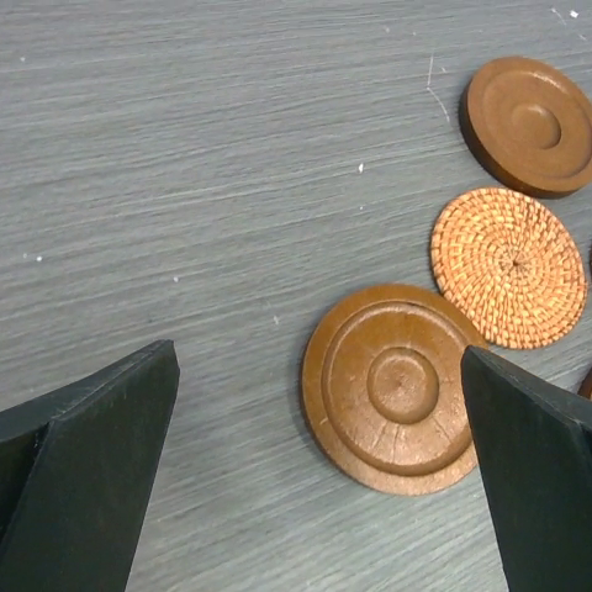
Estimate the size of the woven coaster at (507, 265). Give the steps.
Physical size ≈ 10.7 cm
Edges: (448, 205), (572, 329)
Apparent size = √((572 − 448)² + (329 − 205)²) = 175 px
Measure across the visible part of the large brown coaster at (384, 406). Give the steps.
Physical size ≈ 10.6 cm
Edges: (382, 490), (400, 285)
Apparent size = √((400 − 382)² + (490 − 285)²) = 206 px
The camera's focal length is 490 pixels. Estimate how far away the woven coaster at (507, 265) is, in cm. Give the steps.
Depth = focal length × physical size / apparent size = 490 × 10.7 / 175 = 30.0 cm
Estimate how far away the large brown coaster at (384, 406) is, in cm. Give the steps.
Depth = focal length × physical size / apparent size = 490 × 10.6 / 206 = 25.2 cm
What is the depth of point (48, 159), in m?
0.253
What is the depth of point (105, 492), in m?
0.101
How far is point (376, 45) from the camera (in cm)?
33.4
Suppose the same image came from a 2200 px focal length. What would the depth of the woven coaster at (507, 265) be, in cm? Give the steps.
Depth = focal length × physical size / apparent size = 2200 × 10.7 / 175 = 134.5 cm
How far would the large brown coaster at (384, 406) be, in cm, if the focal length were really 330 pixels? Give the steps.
Depth = focal length × physical size / apparent size = 330 × 10.6 / 206 = 17.0 cm
